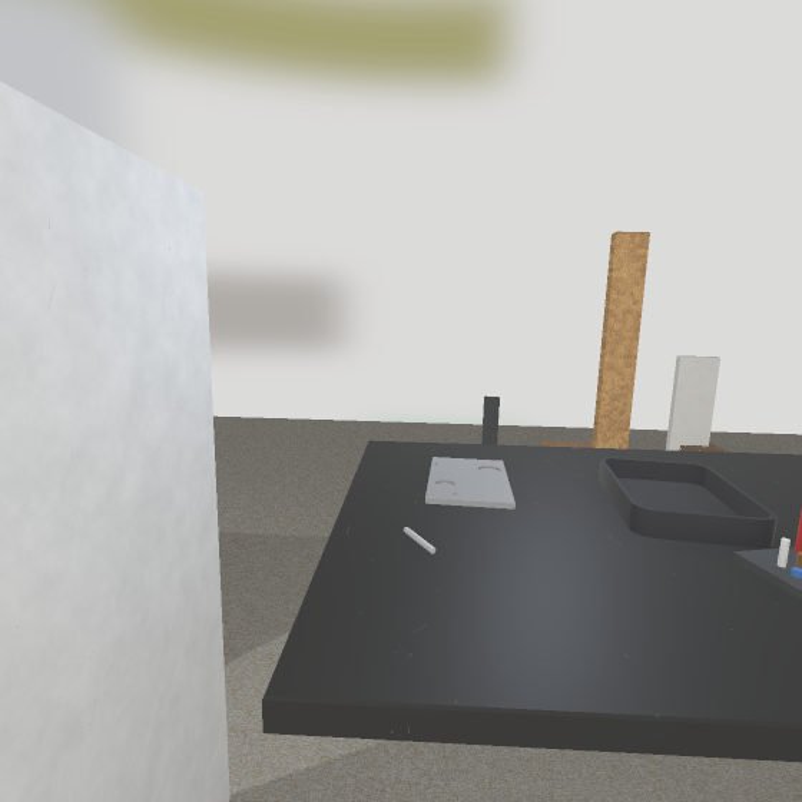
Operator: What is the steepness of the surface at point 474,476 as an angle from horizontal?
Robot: about 2°
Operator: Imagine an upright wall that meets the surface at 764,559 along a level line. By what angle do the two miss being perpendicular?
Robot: about 1°
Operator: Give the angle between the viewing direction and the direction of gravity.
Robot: about 80°
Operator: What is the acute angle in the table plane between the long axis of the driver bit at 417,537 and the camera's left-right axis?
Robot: about 61°
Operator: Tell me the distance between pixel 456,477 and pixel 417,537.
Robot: about 22.0 centimeters
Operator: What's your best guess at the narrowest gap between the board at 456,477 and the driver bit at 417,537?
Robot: about 9.5 centimeters
